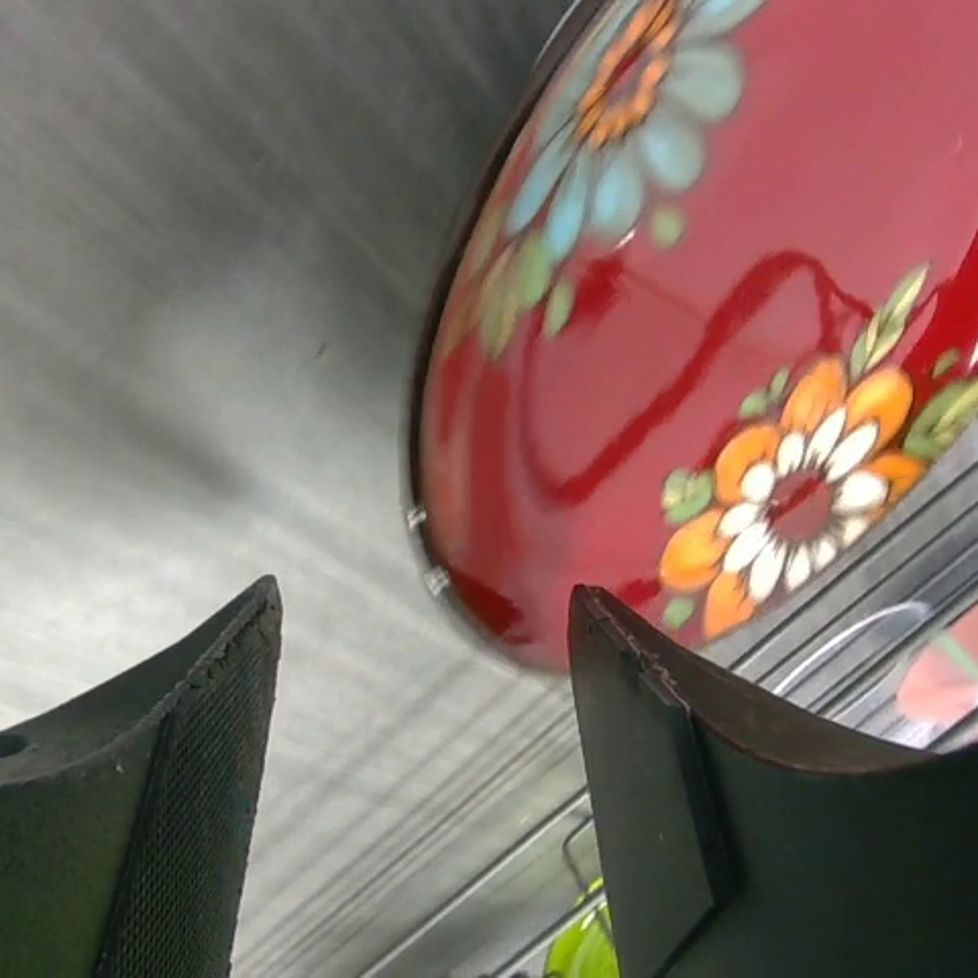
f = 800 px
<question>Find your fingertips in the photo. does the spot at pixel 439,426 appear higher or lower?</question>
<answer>higher</answer>
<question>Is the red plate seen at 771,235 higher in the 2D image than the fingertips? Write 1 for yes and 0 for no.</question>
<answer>1</answer>
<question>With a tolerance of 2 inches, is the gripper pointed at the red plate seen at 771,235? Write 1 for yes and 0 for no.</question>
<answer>0</answer>
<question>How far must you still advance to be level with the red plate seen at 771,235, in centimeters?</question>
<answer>3.9 centimeters</answer>
